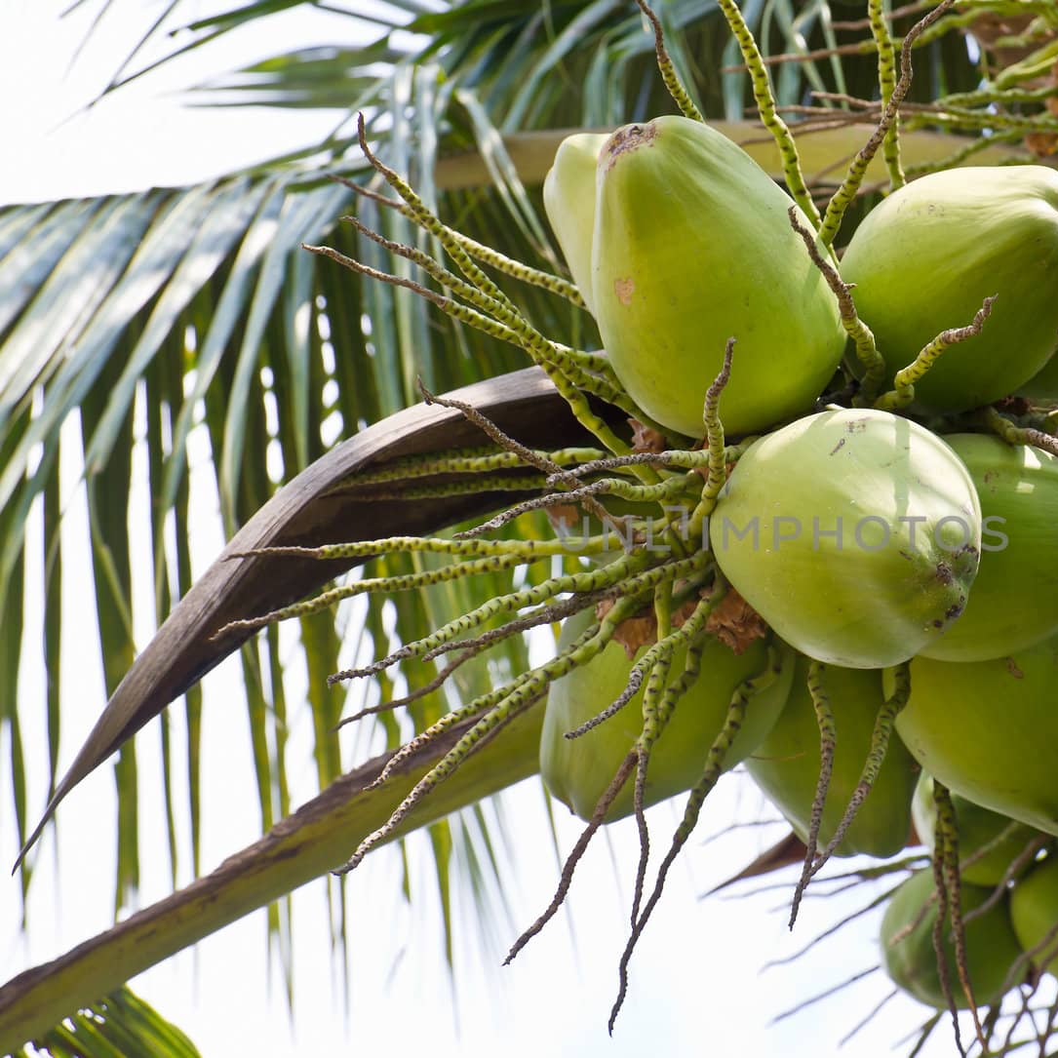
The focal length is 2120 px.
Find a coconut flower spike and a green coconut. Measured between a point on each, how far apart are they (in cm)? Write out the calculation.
Coconut flower spike: at (698, 803), depth ≈ 159.1 cm
Green coconut: at (707, 280), depth ≈ 151.3 cm
Difference in the image plane ≈ 38.4 cm
Depth difference = 159.1 - 151.3 = 7.8 cm
Straight-line distance = sqrt(difference in the image plane^2 + depth difference^2) = sqrt(38.4^2 + 7.8^2) = 39.2 cm
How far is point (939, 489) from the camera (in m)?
1.478
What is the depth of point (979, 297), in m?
1.597
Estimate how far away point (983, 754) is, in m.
1.708
